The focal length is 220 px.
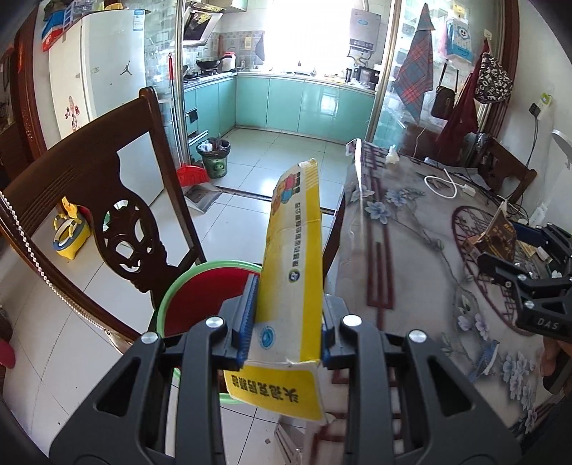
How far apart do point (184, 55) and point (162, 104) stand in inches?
53.77

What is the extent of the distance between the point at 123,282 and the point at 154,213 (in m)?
0.597

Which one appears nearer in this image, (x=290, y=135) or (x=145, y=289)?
(x=145, y=289)

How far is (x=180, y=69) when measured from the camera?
40.93 inches

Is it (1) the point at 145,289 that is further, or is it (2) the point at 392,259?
(1) the point at 145,289

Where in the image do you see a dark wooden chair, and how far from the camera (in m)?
(97, 186), 0.281 m

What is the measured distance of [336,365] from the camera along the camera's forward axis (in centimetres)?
6.2

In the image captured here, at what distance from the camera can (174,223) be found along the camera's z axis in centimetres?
136.2

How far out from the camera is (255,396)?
0.075 metres

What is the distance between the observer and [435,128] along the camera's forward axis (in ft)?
3.050

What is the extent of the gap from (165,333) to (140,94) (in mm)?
481

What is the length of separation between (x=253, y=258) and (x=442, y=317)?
1.068m

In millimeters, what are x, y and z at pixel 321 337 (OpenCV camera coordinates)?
(14, 41, 72)

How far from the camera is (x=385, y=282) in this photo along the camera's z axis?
0.959 ft

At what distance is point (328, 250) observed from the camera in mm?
1006

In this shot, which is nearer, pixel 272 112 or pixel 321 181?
pixel 321 181

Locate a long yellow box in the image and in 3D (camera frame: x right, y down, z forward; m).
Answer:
(291, 258), at (0.003, 0.016, 0.106)

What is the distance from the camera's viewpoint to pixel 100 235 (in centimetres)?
29.4

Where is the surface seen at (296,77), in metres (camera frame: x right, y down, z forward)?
(0.128, -1.679, 2.111)
